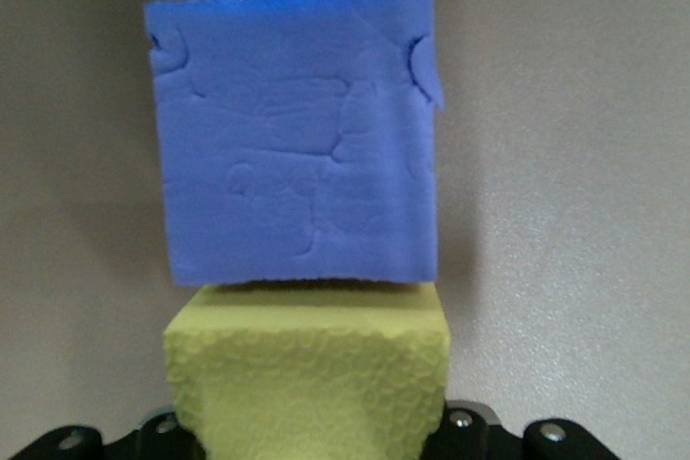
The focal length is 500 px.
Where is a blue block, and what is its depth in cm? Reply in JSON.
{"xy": [298, 101], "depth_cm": 10.4}
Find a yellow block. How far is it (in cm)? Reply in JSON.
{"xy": [310, 384], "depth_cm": 10.3}
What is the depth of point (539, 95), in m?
0.152
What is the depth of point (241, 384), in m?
0.105
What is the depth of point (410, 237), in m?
0.105
